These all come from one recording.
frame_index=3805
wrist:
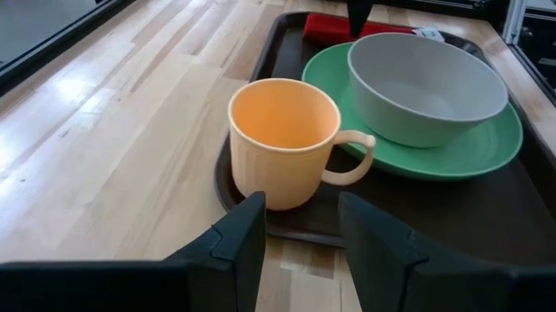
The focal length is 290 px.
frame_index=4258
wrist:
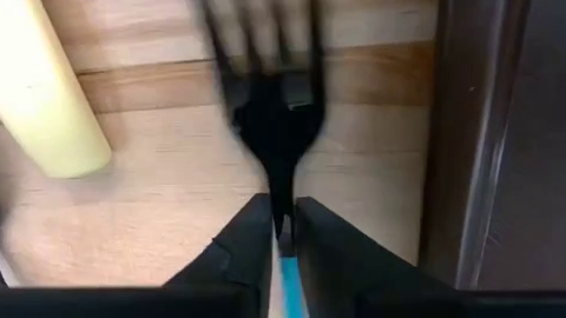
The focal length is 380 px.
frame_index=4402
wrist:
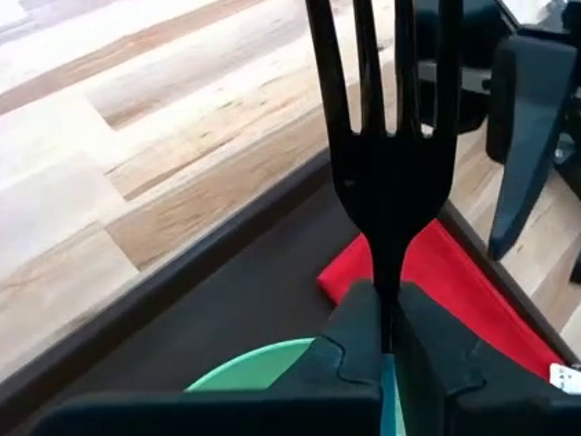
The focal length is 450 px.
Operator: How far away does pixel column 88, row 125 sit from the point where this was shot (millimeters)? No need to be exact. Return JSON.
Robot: {"estimate_mm": 326}
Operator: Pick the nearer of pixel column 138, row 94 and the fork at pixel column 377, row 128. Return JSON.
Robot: {"estimate": "fork at pixel column 377, row 128"}
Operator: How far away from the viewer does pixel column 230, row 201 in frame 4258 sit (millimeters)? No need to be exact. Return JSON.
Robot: {"estimate_mm": 98}
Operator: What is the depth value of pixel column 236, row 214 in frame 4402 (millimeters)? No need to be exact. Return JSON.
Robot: {"estimate_mm": 315}
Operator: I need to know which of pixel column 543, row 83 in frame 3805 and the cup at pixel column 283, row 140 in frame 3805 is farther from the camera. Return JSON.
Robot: {"estimate": "pixel column 543, row 83 in frame 3805"}
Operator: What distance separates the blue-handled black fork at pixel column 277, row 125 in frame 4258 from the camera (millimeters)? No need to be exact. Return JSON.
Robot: {"estimate_mm": 85}
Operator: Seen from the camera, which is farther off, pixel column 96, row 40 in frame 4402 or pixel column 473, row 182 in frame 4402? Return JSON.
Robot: {"estimate": "pixel column 473, row 182 in frame 4402"}
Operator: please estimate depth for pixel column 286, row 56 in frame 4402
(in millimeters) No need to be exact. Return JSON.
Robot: {"estimate_mm": 386}
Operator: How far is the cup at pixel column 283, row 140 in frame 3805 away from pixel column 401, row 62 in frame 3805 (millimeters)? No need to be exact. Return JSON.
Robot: {"estimate_mm": 218}
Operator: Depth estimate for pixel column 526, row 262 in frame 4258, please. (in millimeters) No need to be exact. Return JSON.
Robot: {"estimate_mm": 97}
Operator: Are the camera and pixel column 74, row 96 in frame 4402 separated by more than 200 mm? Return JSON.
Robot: {"estimate": true}
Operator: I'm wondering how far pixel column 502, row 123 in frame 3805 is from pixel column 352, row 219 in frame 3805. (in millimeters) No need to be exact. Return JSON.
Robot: {"estimate_mm": 346}
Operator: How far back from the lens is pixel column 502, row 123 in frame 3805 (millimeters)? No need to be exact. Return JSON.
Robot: {"estimate_mm": 332}
